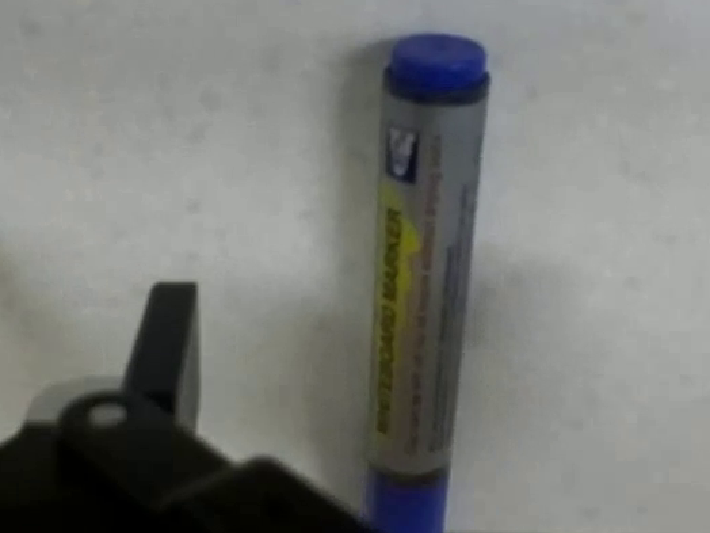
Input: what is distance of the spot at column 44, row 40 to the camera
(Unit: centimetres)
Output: 18.6 centimetres
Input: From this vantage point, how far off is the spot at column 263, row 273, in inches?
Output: 8.3 inches
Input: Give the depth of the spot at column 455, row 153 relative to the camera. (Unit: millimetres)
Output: 176 millimetres
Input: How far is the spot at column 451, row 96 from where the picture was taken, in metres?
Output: 0.170 metres
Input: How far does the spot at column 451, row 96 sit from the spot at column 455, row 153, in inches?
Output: 0.4 inches
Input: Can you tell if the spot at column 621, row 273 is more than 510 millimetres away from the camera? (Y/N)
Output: N
